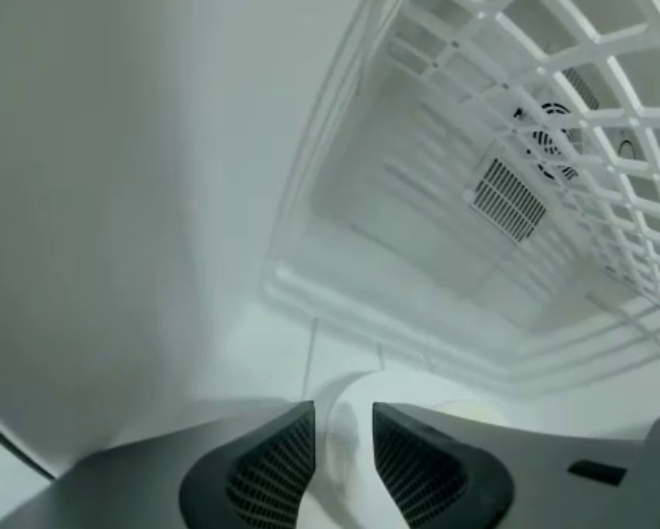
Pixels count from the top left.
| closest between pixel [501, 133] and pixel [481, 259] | pixel [501, 133] |
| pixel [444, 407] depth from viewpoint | 159 mm |
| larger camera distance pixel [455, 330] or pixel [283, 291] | pixel [455, 330] |
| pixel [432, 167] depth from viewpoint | 183 mm |
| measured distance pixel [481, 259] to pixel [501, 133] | 122 mm |
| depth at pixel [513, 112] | 154 mm |
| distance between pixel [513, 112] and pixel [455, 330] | 232 mm |
